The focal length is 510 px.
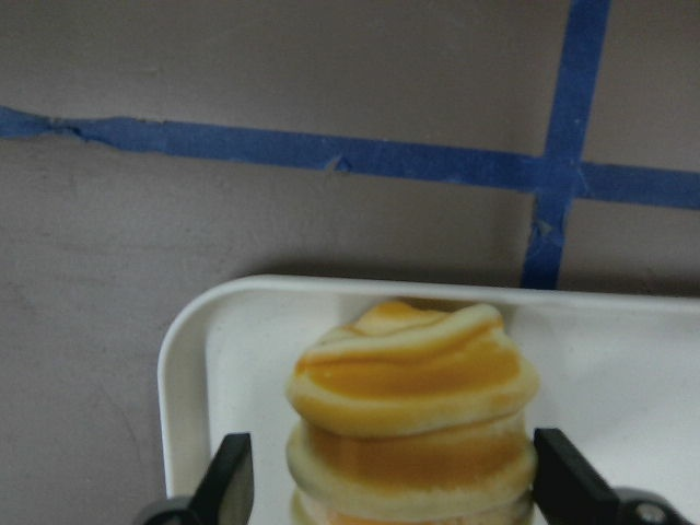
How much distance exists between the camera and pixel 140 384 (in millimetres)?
171

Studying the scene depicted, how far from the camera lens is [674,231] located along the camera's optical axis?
138 mm

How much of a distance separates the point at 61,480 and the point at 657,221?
0.215m

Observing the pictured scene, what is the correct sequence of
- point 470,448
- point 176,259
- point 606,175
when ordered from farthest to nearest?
point 176,259
point 606,175
point 470,448

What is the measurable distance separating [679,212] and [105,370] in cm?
18.2

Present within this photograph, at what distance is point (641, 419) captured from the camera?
0.494 ft

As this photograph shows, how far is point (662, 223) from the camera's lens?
0.138 m

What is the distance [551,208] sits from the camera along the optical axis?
0.141 metres

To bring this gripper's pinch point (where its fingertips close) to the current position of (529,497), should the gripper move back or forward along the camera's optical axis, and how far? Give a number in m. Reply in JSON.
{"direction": "back", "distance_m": 0.031}

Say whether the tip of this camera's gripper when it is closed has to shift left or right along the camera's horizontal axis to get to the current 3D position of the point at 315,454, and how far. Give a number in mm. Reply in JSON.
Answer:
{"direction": "left", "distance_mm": 20}

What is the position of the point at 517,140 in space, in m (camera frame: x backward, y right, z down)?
(-0.138, 0.045, -0.033)

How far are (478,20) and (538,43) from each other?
17mm

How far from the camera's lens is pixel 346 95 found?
0.459 ft

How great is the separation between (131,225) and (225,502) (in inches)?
3.42

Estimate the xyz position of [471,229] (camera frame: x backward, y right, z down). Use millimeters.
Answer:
(-145, 34, -10)

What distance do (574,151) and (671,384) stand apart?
0.242 ft

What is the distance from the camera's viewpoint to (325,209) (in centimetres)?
14.8

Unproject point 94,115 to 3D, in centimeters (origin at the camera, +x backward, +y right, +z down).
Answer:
(-15.0, -7.6, -4.3)

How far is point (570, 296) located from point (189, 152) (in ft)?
0.379

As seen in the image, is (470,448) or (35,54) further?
(35,54)

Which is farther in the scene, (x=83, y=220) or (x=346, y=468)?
(x=83, y=220)

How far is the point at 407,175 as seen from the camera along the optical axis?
0.143 m

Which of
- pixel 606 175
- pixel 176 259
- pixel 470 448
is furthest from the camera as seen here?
pixel 176 259

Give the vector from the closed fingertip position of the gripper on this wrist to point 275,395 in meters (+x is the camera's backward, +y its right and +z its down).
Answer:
(-0.003, -0.036, -0.015)

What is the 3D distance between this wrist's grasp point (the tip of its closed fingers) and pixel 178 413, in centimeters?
6.7

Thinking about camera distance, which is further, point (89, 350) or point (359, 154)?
point (89, 350)

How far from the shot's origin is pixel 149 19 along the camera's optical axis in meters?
0.141
